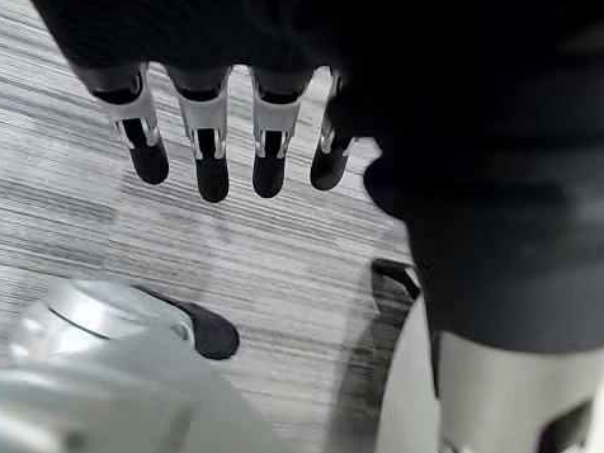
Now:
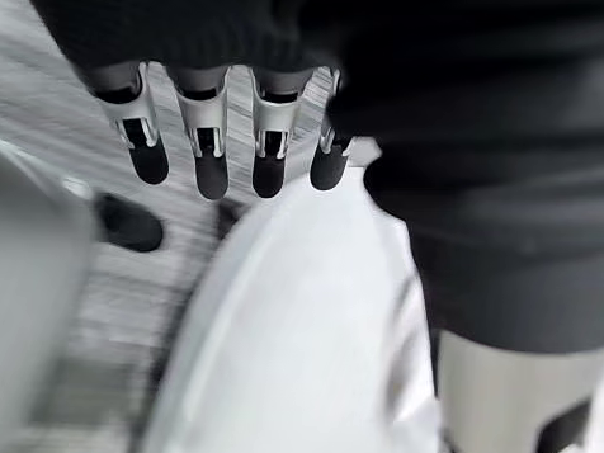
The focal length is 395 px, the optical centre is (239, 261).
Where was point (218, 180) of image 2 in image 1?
on the gripper
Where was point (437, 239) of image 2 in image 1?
on the gripper
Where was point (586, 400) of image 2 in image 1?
on the gripper
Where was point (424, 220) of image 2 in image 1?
on the gripper
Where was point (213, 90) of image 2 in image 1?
on the gripper
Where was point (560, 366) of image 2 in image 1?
on the gripper
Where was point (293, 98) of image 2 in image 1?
on the gripper
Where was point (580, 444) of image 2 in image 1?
on the gripper
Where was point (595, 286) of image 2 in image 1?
on the gripper
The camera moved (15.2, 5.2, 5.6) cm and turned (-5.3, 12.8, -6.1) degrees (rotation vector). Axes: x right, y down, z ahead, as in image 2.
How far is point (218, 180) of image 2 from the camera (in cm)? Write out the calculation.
Same point in image 1: it moves with the camera, so can't triangulate
Depth by eye ≈ 19.1 cm
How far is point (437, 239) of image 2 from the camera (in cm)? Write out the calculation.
Same point in image 1: it moves with the camera, so can't triangulate
Depth by eye ≈ 6.2 cm
